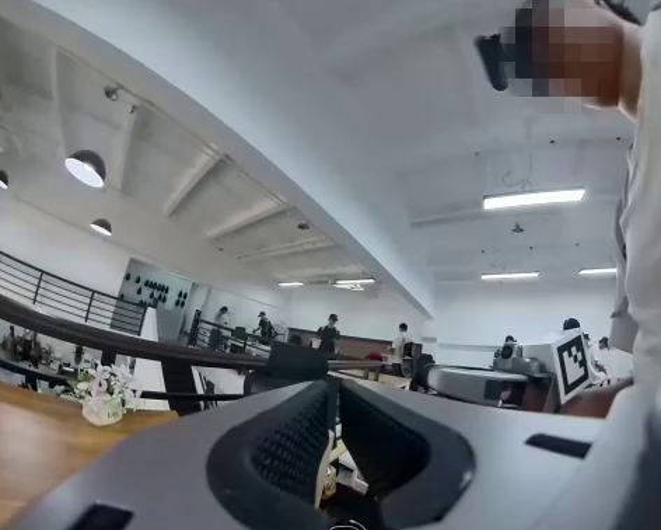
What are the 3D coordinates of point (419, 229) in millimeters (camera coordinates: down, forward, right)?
(-707, 3966, 1740)

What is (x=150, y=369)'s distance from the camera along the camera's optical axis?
293.6 cm

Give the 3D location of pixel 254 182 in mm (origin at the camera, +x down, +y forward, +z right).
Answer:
(-1661, 4006, -1532)

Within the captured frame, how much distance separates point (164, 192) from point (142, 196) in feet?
3.492

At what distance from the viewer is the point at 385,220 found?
2.785 meters

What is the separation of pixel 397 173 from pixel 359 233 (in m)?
1.536

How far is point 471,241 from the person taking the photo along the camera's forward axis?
3.951 meters

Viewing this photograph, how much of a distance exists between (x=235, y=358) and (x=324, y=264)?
5597 millimetres

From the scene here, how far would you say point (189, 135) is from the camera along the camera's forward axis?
3.026 m

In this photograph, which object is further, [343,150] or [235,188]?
[235,188]

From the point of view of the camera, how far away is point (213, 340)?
5406mm

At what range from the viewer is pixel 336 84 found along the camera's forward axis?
6.584 feet

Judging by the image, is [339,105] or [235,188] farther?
[235,188]

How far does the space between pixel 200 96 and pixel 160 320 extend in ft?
26.105

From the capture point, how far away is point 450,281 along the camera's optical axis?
5521 mm

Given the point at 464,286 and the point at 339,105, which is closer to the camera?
the point at 339,105

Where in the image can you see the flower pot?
(102, 393)

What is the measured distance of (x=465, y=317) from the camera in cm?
501.2
